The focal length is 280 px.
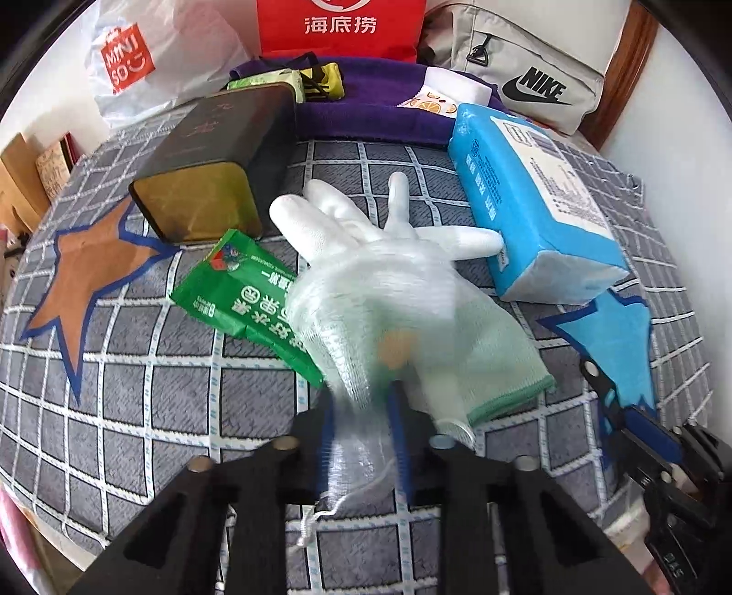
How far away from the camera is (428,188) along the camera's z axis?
193 millimetres

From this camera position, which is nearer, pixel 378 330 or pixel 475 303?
pixel 378 330

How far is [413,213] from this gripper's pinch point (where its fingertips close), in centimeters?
11.9

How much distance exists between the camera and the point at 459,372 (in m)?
0.12

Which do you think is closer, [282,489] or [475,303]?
[282,489]

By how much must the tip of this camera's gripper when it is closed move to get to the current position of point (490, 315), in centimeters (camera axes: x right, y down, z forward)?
(6.6, -3.6, 0.2)

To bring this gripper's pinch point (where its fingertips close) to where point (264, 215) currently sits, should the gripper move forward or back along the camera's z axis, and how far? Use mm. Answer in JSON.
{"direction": "forward", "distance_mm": 19}

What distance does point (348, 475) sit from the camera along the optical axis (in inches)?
4.09

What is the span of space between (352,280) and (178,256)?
0.12m

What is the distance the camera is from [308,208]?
123 millimetres

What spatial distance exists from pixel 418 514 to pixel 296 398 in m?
0.08

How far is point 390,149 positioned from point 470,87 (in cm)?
13.4

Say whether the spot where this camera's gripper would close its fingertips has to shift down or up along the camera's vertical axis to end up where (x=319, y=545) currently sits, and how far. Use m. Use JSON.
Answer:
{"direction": "down", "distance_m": 0.068}

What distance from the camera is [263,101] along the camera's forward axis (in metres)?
0.13

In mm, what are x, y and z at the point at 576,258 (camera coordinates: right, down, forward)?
(108, -30, 110)

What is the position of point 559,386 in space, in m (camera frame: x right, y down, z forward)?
(0.118, 0.041, 0.134)

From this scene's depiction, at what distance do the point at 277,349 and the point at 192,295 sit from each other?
0.06 m

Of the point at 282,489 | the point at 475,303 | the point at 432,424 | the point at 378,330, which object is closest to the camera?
the point at 282,489

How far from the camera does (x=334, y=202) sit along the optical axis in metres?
0.15

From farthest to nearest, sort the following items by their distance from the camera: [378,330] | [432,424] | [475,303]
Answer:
1. [475,303]
2. [378,330]
3. [432,424]

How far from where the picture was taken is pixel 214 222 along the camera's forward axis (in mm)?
143

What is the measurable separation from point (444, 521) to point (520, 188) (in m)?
0.15

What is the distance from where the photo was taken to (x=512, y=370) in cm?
12.5

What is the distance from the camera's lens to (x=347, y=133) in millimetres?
203

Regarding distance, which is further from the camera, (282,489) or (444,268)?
(444,268)

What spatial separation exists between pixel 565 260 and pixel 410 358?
0.09m

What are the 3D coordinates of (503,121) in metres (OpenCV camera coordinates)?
(0.107, -0.150, 0.155)
